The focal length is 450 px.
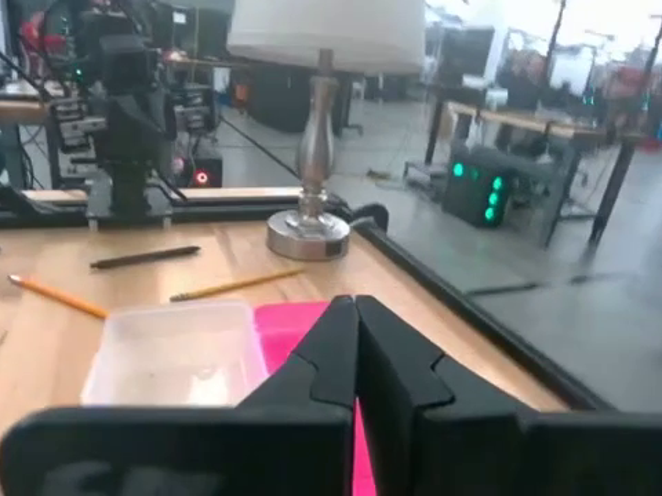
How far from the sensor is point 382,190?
426.6 cm

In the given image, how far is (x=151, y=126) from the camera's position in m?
0.474

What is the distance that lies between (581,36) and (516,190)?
4.570 ft

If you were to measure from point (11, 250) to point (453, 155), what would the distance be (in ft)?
12.094

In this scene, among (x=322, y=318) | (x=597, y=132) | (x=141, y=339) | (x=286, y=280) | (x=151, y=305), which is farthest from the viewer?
(x=597, y=132)

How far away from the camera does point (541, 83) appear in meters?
3.765

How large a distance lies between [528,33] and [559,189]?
1506mm

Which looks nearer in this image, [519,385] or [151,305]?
[519,385]

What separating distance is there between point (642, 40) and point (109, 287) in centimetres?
448.3

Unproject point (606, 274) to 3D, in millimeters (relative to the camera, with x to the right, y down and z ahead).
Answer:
(1842, 180, 3074)

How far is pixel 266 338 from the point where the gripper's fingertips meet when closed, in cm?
35.8

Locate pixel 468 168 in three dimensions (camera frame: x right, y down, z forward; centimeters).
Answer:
(111.6, -65.1, 370.6)

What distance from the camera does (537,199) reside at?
3.531 metres

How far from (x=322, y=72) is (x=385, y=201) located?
11.276 ft

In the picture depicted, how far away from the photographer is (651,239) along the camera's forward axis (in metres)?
3.785

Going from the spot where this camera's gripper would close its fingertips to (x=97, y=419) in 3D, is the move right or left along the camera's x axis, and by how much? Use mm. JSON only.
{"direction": "left", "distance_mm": 23}

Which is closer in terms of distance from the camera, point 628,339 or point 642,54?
point 628,339

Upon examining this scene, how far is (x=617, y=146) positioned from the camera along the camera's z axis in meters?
3.456

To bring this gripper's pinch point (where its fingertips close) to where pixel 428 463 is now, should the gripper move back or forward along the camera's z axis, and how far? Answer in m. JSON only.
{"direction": "back", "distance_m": 0.052}

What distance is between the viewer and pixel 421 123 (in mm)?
5236

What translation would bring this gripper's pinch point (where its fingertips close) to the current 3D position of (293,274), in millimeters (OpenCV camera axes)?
(-57, 18, 487)

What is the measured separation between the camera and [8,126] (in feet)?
5.432

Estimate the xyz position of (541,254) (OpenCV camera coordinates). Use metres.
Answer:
(1.509, 0.044, 3.285)

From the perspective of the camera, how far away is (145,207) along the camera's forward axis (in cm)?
67.7

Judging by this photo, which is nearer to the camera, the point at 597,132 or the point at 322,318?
the point at 322,318

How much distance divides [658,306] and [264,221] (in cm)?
286.9

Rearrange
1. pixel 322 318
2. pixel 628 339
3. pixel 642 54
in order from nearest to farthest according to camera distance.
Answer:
pixel 322 318
pixel 628 339
pixel 642 54
